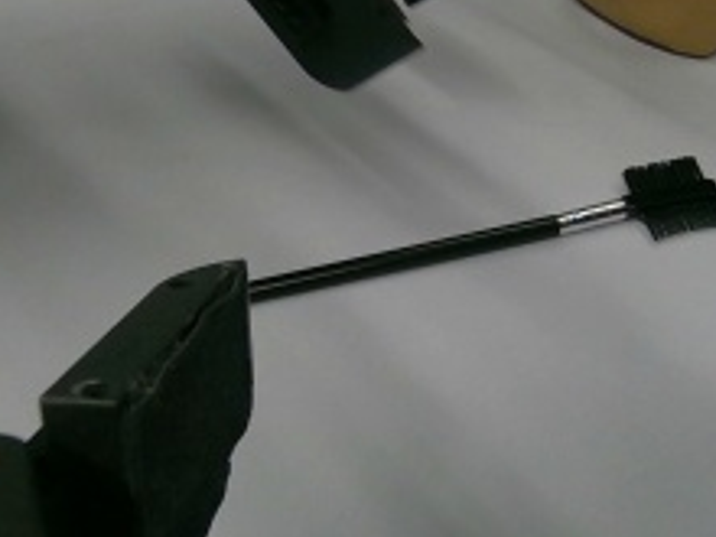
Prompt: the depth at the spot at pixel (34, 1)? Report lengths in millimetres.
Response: 315 mm.

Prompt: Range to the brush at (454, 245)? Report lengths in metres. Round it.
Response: 0.20 m.

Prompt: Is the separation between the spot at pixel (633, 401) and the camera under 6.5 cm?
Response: No.

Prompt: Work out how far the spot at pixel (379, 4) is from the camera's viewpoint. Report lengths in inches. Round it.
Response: 6 in.

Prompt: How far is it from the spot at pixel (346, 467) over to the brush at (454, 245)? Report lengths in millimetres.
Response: 68 mm.

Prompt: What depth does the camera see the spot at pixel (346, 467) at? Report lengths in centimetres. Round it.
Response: 16 cm.

